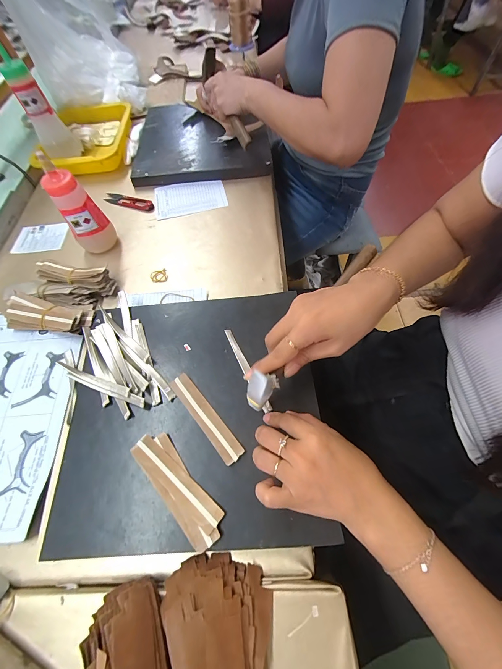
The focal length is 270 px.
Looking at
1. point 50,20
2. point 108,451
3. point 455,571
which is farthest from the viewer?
point 50,20

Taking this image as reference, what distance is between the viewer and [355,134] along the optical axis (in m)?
0.42

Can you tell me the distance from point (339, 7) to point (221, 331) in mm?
460

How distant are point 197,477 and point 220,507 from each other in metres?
0.04

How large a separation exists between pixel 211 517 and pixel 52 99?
1.02 metres

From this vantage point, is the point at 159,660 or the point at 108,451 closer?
the point at 159,660

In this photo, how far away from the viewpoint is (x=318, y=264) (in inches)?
44.43

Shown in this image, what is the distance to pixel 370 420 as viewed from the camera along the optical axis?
39.7 cm

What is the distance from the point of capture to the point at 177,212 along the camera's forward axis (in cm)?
54.0

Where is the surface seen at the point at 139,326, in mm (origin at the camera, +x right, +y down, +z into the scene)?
(-158, -12, 386)

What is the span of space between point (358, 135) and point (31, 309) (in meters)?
0.57

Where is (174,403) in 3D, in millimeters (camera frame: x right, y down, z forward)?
(-95, 85, 338)

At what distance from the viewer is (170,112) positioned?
26.92 inches

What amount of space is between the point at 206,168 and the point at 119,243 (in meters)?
0.24

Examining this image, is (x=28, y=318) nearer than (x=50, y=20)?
Yes

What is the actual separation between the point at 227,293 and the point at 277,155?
454 millimetres

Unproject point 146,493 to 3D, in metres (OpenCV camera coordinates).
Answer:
(-0.113, 0.172, 0.296)

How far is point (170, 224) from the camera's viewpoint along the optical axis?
0.53 meters

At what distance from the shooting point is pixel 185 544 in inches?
10.74

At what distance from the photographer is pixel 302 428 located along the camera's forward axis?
264mm

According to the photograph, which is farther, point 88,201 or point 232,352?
point 88,201

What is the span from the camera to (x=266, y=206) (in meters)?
0.53

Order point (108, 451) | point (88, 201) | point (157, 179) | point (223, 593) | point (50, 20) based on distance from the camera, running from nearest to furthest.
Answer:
point (223, 593) → point (108, 451) → point (88, 201) → point (157, 179) → point (50, 20)
